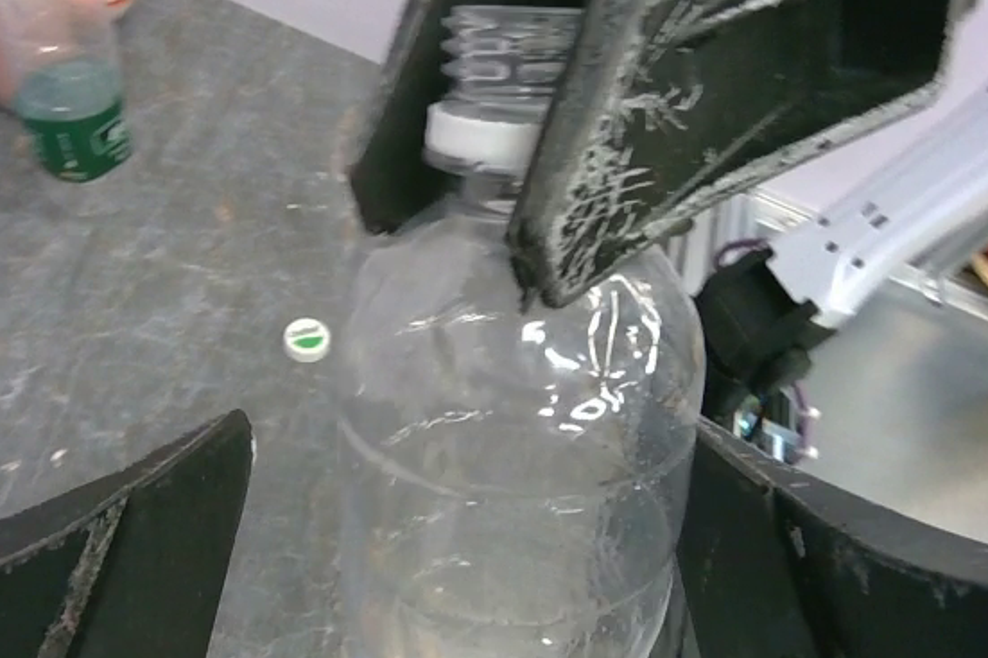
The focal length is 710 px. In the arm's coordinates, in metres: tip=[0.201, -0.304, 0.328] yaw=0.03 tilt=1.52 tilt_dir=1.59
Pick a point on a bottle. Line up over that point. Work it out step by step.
Bottle: pixel (60, 40)
Going straight down, the gripper lands at: (454, 427)
Error right in the picture: about -0.211 m
Error up in the picture: about 0.317 m
Picture right, in the arm's axes = (cos(yaw), sin(yaw)) = (cos(0.03), sin(0.03)) = (1.000, 0.030)
Picture up, in the arm's axes = (-sin(yaw), cos(yaw)) = (-0.030, 1.000)
Move = error right * picture right + error up * picture up = -0.211 * (1.000, 0.030) + 0.317 * (-0.030, 1.000) = (-0.221, 0.311) m
New position = tip + move = (0.201, -0.304) + (-0.221, 0.311) = (-0.020, 0.007) m
Distance to move = sqrt((-0.221)^2 + 0.311^2) = 0.382 m
Already lined up (within 0.02 m)? 0.382 >= 0.02, so no
